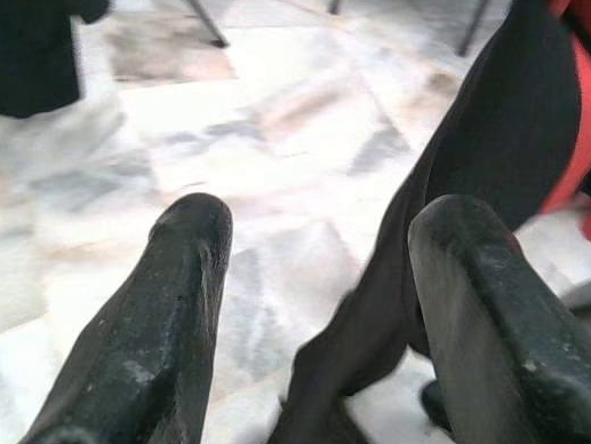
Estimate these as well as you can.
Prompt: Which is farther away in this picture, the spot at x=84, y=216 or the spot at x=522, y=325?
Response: The spot at x=84, y=216.

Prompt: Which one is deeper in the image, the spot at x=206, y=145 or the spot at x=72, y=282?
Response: The spot at x=206, y=145.

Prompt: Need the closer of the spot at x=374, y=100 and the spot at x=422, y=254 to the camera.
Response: The spot at x=422, y=254.

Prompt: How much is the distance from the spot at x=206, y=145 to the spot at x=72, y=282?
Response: 408 millimeters.

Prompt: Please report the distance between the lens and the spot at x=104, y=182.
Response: 985 millimeters.

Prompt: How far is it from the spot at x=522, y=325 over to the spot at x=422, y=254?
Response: 36 millimeters.

